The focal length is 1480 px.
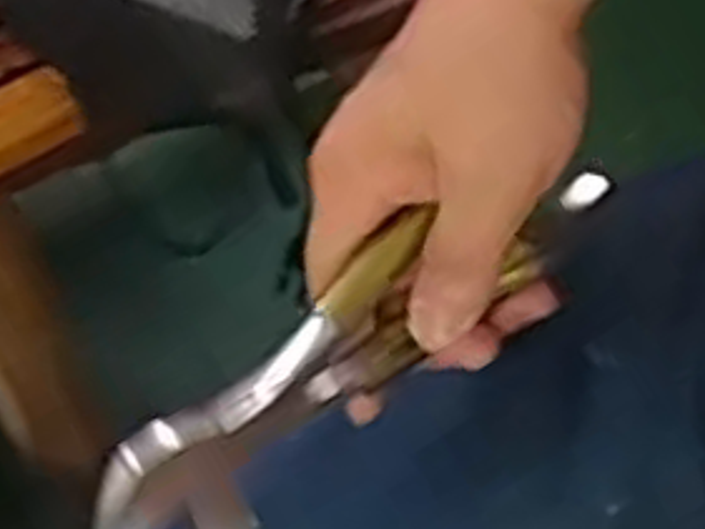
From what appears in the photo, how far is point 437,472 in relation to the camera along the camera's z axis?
18.05 inches

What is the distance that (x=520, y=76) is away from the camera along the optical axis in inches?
16.80

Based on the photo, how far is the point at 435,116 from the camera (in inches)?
16.74

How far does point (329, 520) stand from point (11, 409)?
384 mm

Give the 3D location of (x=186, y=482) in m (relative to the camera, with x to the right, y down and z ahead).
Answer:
(-0.045, 0.060, 0.410)

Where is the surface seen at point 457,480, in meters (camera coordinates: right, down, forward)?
(0.033, 0.067, 0.458)

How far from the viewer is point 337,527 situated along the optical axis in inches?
18.07

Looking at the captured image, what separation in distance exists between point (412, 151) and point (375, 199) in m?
0.018

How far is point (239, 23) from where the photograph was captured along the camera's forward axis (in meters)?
0.615

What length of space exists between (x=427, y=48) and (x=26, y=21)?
0.956ft

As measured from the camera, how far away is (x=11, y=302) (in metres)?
0.782

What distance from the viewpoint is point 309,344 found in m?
0.429

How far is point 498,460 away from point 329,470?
5.2 centimetres

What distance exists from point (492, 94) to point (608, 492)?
0.129 metres

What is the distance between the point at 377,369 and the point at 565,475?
0.067 meters

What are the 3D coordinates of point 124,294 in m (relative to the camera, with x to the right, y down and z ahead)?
(-0.142, 0.019, 0.942)

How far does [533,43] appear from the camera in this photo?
426 mm

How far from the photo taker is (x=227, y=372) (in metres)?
0.988
